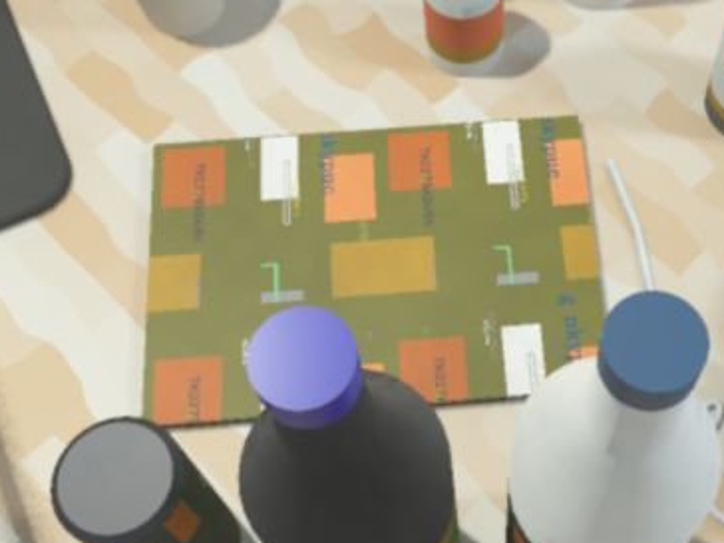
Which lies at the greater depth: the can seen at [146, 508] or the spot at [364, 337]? spot at [364, 337]
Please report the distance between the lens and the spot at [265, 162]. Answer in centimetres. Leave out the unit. 70.2
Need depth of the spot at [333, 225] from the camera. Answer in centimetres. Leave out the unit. 68.2
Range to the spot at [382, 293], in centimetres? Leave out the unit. 66.3
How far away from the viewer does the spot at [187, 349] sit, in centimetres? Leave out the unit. 66.0
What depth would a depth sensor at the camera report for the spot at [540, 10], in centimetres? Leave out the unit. 74.0
